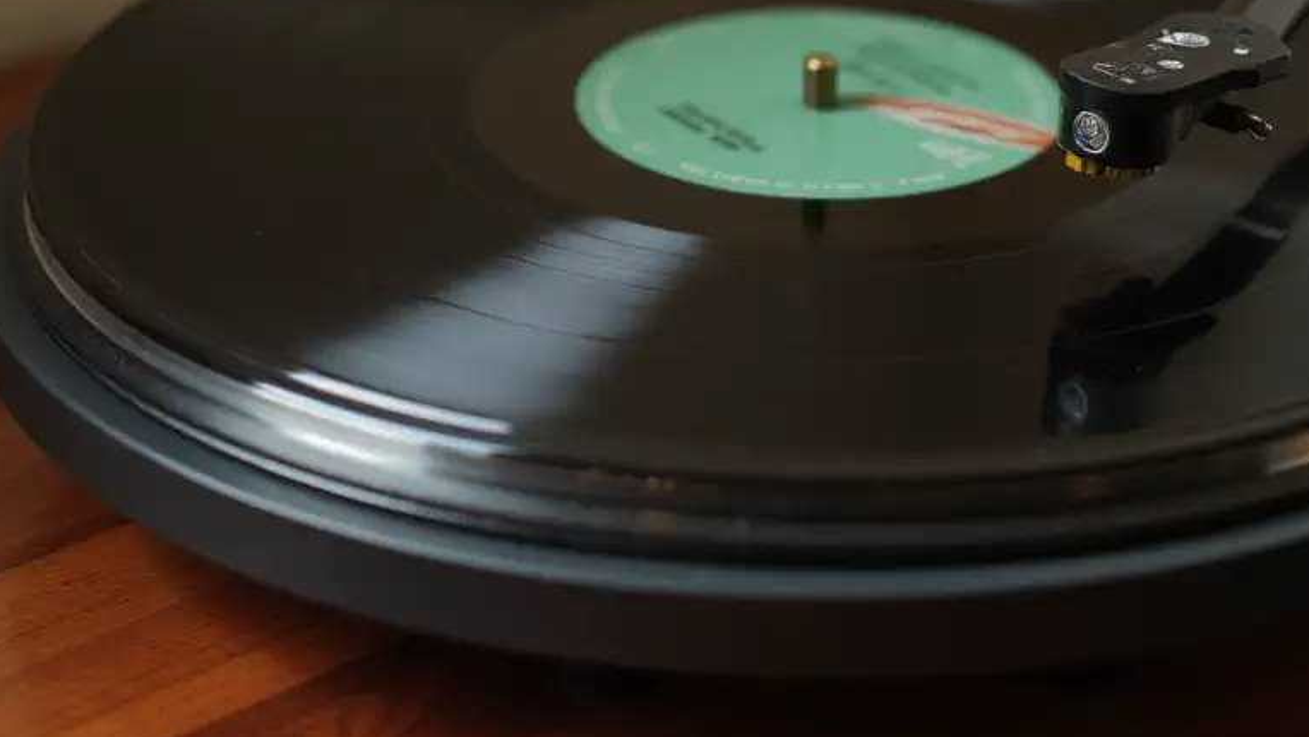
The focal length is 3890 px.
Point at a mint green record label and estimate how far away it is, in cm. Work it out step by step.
Pixel: (800, 146)
Endpoints: (578, 100), (1057, 108)
Span in pixels = √((1057 − 578)² + (108 − 100)²) = 479 px
Physical span ≈ 9.9 cm
Depth = focal length × physical span / span in pixels = 3890 × 9.9 / 479 = 80.4 cm
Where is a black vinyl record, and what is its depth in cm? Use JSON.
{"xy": [780, 256], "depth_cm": 71.9}
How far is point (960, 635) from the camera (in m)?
0.65
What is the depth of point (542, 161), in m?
0.76
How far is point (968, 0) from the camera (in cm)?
85.5
